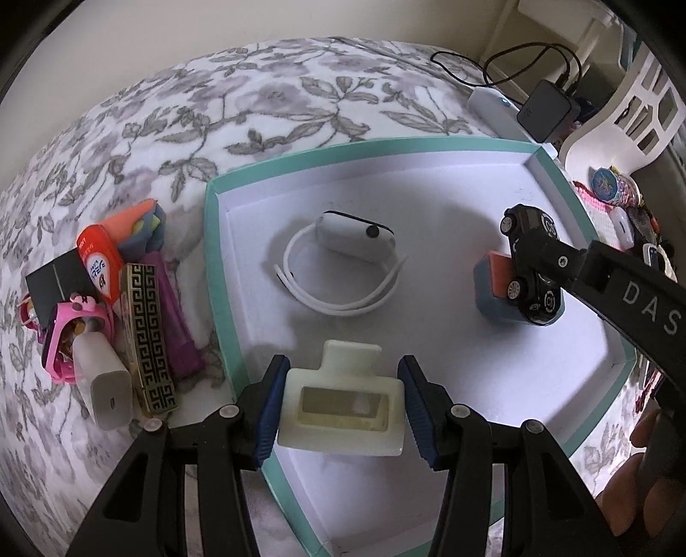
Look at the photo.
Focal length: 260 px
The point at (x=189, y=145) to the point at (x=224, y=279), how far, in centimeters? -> 14.1
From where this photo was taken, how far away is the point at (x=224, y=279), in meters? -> 0.124
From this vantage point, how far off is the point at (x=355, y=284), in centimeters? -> 14.1
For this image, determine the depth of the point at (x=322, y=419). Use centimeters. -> 9.3
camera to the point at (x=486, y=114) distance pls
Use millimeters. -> 206
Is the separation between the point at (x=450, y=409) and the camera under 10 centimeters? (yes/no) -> Yes
